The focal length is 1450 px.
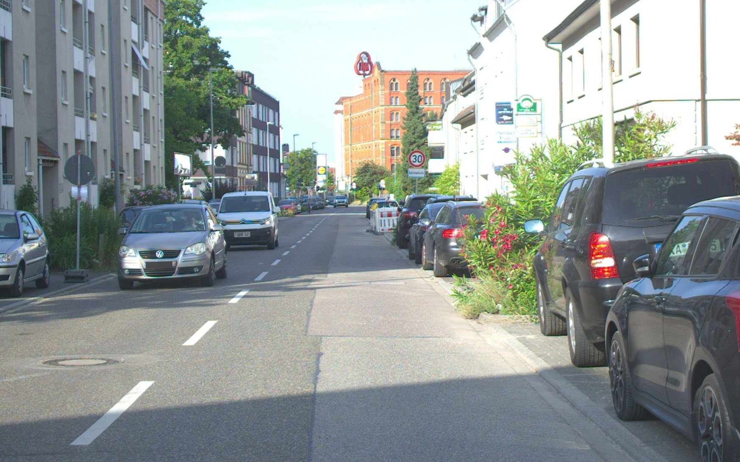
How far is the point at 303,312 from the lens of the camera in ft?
62.2

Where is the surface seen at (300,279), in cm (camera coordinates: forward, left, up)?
(2625, 127, -88)

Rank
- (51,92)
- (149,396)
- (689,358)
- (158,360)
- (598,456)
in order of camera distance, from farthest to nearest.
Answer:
(51,92), (158,360), (149,396), (598,456), (689,358)

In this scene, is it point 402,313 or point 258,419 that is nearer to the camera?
point 258,419

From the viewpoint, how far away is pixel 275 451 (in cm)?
870

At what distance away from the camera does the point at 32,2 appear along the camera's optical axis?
47.6 metres

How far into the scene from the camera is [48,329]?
1726 cm

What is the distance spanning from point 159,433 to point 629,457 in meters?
2.98

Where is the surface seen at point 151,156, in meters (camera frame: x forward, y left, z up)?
(75.48, 11.40, 3.88)

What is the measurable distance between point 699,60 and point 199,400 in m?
26.4

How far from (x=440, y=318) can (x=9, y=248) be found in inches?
326

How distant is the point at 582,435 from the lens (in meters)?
9.40

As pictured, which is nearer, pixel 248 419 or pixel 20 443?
pixel 20 443

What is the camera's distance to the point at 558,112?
2402 inches

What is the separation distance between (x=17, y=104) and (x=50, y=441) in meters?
38.2

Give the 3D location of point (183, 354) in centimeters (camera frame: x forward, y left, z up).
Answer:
(1384, 178, -118)

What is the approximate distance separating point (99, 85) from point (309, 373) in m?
49.2

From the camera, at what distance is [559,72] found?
60971 millimetres

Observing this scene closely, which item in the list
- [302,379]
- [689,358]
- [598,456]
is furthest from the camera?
[302,379]

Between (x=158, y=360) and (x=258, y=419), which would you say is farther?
(x=158, y=360)

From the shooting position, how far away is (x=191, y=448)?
8841mm

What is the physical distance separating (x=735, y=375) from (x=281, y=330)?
9.92 meters

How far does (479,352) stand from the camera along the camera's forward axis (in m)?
14.2
